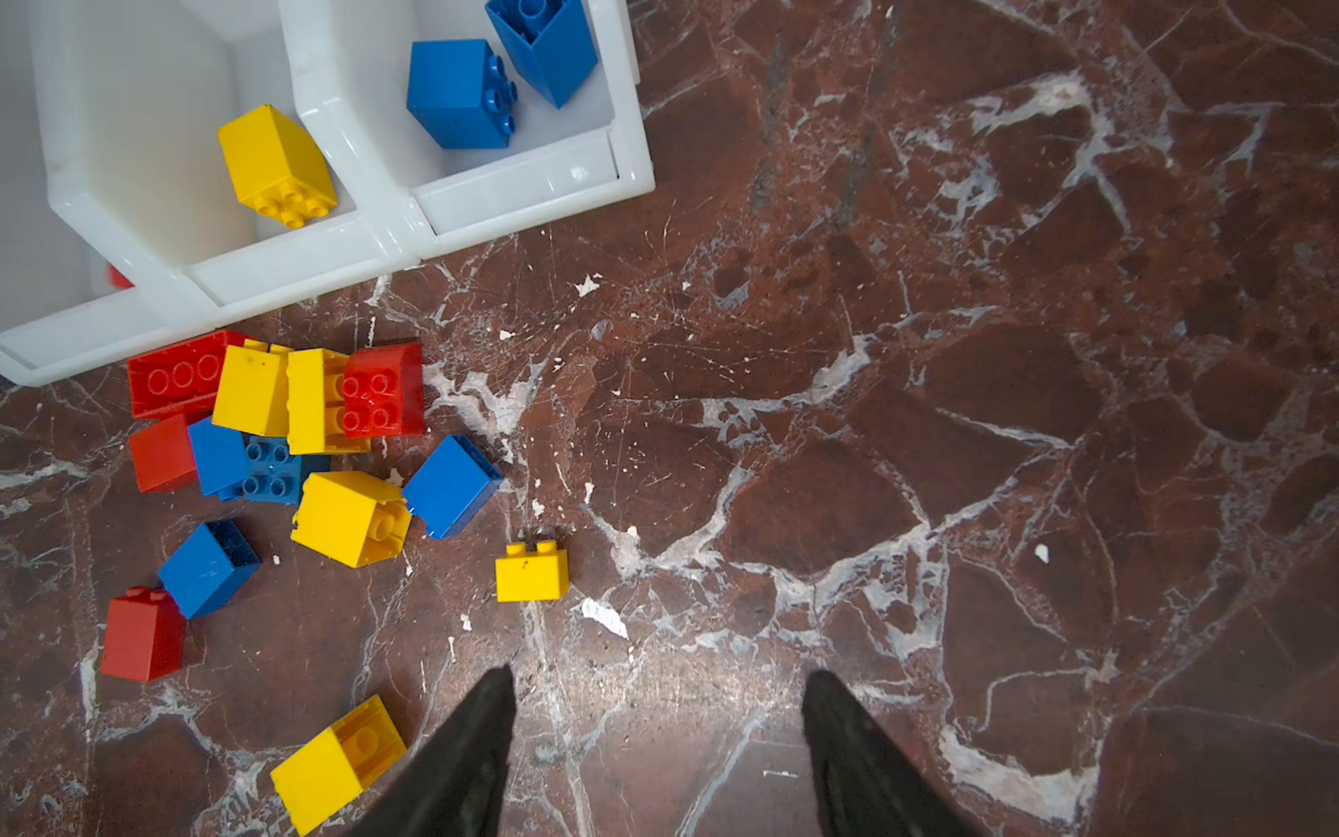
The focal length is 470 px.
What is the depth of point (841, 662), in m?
0.22
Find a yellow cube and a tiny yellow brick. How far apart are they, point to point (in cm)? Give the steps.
Yellow cube: pixel (323, 777), depth: about 21.9 cm
Tiny yellow brick: pixel (532, 573), depth: about 22.7 cm
Offset in the image plane: about 12.9 cm
Depth offset = 22.7 - 21.9 = 0.8 cm
Distance = sqrt(offset in the image plane^2 + depth offset^2) = sqrt(12.9^2 + 0.8^2) = 12.9 cm
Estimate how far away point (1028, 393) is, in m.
0.21
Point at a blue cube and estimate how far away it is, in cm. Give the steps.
Pixel: (457, 478)
Opposite edges: (425, 519), (480, 452)
Apparent span = sqrt((480 - 425)^2 + (519 - 452)^2) = 87 px
True span: about 4.1 cm
Distance = focal length * true span / apparent span = 470 * 4.1 / 87 = 22.1 cm
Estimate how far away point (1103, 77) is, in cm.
21.8
